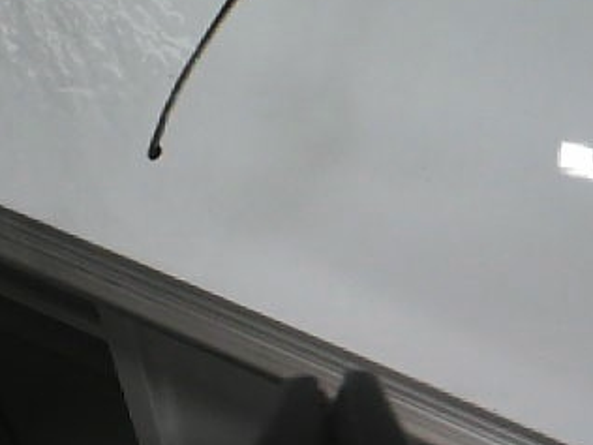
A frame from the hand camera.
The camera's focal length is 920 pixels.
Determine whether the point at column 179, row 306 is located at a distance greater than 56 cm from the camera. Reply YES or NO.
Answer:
NO
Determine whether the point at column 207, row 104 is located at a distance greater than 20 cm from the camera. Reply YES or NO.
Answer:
YES
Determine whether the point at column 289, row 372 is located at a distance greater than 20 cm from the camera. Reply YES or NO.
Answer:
YES
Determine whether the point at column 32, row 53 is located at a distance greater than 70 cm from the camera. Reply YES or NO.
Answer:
NO
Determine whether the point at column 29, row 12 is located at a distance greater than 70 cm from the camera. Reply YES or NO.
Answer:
NO
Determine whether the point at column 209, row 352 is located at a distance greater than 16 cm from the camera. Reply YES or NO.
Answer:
YES
